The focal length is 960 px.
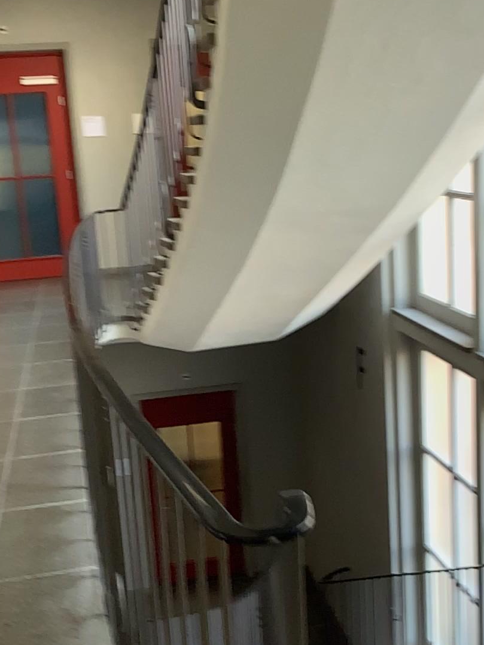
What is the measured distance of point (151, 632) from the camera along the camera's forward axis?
81.1 inches

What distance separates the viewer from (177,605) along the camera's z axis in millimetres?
1877

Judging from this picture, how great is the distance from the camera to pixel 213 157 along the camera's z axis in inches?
187

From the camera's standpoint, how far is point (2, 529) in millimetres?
3817

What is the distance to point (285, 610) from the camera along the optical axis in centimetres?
163

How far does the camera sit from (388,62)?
158 inches

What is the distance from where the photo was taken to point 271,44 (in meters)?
3.88

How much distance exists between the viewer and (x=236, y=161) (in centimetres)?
471

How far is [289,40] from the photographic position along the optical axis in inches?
151
